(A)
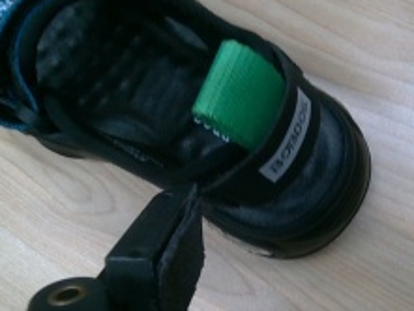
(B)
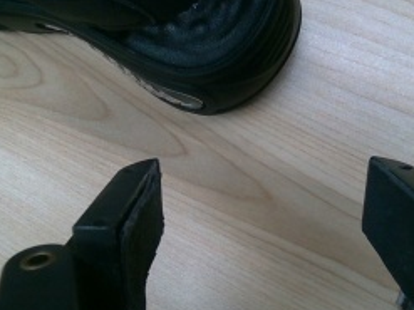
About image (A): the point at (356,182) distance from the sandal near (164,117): 8.3 centimetres
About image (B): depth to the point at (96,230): 6.7 centimetres
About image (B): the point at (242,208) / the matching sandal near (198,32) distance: 6.9 centimetres
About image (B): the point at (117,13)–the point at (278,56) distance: 6.0 centimetres
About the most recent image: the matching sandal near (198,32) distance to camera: 12.5 centimetres
